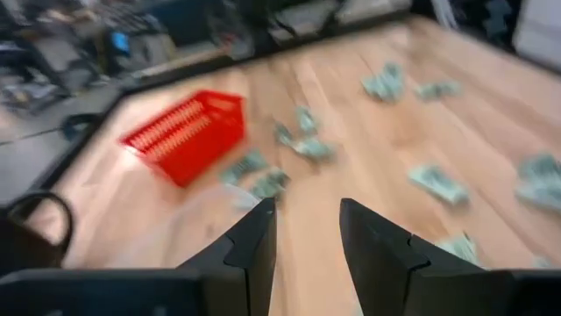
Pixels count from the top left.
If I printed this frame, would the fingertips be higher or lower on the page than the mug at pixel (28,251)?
Higher.
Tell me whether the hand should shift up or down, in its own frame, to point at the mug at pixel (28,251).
Down.
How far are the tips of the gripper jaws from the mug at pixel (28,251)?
28.2 centimeters.
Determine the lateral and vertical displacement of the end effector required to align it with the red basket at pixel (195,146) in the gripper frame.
12.0 centimeters left, then 4.8 centimeters down.
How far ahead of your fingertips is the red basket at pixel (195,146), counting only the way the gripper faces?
24.2 centimeters.
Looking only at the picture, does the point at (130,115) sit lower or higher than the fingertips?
Higher.
